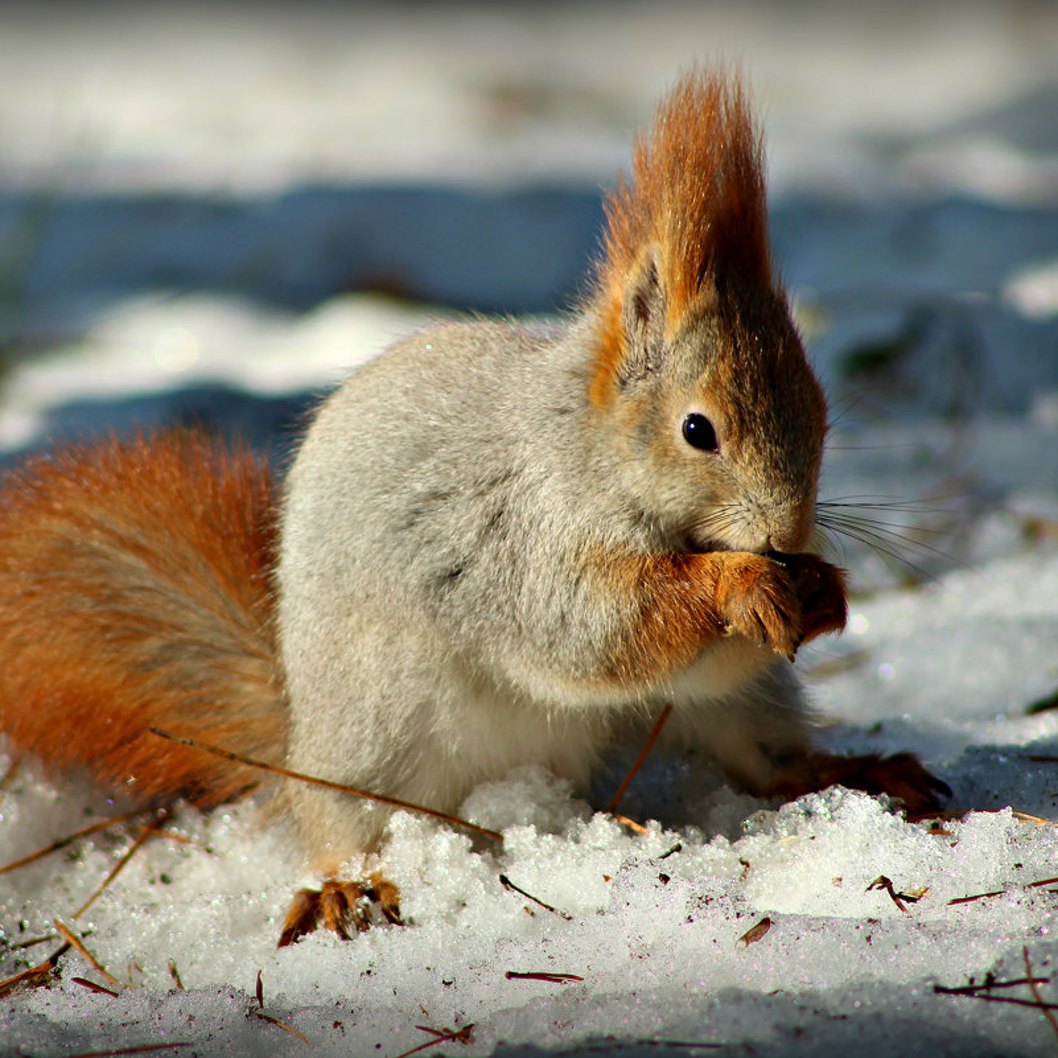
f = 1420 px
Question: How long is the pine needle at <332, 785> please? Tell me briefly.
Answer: Looks like 7.3 cm.

